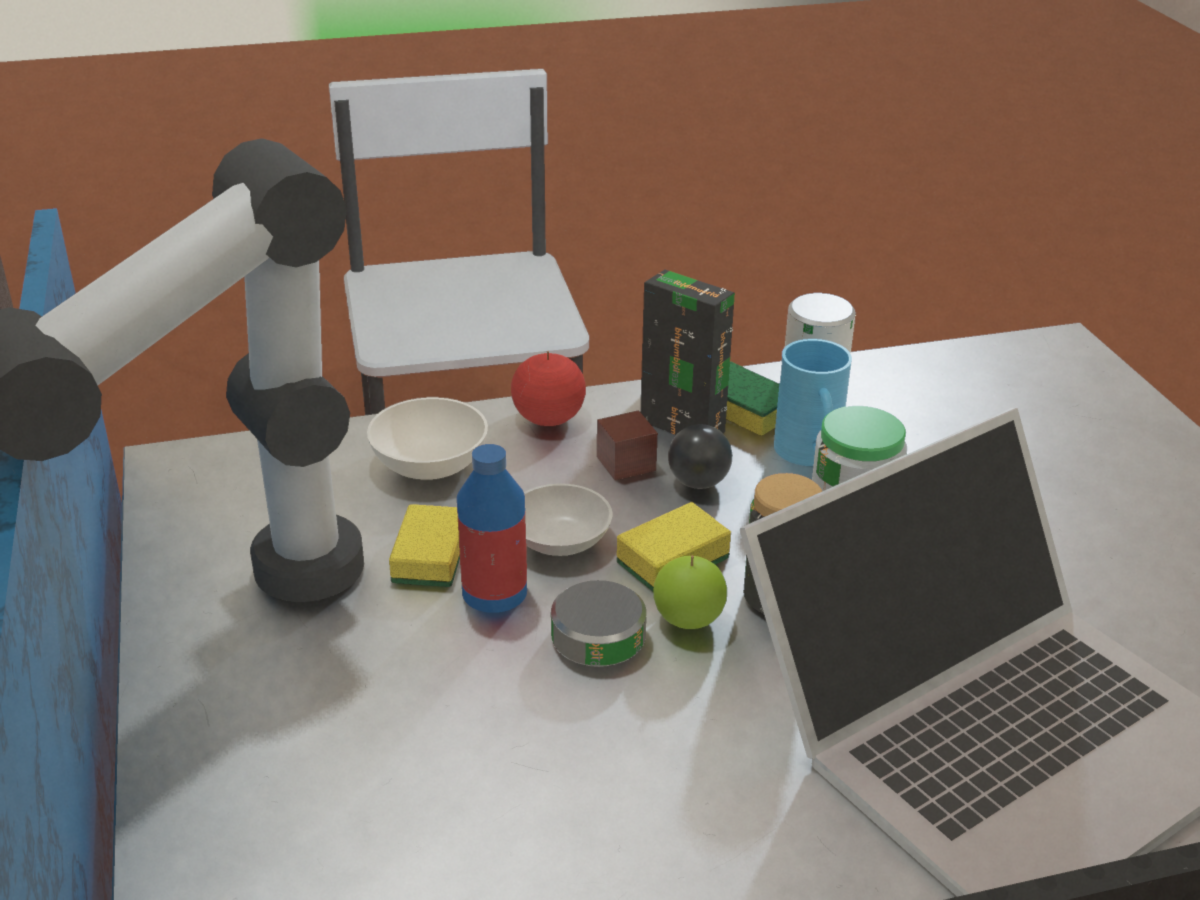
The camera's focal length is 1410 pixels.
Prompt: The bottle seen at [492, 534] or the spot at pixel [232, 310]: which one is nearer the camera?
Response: the bottle seen at [492, 534]

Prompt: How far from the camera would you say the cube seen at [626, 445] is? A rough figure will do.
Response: 1.5 m

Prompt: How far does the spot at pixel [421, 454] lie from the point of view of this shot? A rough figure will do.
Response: 1.5 m

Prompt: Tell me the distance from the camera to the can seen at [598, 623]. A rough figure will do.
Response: 1.2 m

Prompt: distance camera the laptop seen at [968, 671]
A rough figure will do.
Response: 1.2 m

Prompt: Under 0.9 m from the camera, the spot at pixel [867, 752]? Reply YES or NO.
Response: NO

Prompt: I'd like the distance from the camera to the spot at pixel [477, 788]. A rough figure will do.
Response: 1.1 m

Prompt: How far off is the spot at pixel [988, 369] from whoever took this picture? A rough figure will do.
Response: 1.7 m

